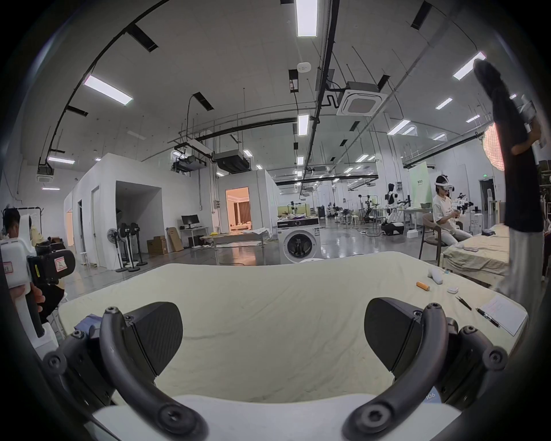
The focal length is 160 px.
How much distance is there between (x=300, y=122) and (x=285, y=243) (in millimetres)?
3561

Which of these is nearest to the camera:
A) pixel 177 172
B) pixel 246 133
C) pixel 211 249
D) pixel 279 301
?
pixel 279 301

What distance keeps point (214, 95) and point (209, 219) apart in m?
5.021

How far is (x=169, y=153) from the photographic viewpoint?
715.0cm

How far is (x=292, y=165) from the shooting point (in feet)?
32.406

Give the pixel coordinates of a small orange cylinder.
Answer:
(423,287)

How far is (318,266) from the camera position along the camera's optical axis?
101.2 cm

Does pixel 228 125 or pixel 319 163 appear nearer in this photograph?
pixel 228 125

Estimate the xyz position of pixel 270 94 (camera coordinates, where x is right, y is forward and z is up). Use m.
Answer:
(-0.189, 4.768, 4.589)

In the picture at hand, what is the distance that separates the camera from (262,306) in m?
0.600

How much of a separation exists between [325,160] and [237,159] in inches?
238.19

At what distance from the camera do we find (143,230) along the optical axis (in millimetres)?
4940

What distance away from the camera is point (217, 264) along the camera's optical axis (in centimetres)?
308.5

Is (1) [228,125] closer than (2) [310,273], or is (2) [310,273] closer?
(2) [310,273]

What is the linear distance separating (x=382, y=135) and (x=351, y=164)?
2.655 metres

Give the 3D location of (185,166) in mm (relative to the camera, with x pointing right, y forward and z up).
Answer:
(-3771, 5898, 2272)

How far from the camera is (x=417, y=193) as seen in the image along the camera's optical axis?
4.015 m

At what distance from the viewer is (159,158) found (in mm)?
7153
